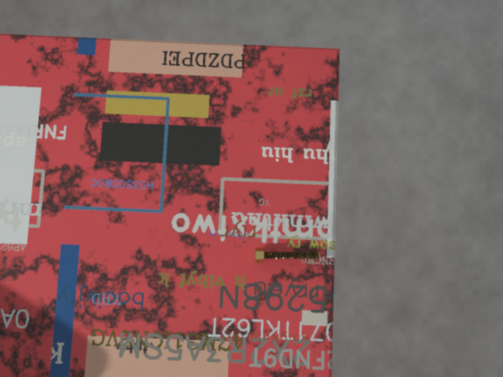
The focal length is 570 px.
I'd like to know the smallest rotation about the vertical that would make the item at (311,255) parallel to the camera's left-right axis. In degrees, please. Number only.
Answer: 0
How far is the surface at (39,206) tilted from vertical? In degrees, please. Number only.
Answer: 90
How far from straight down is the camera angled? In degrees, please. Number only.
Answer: 7
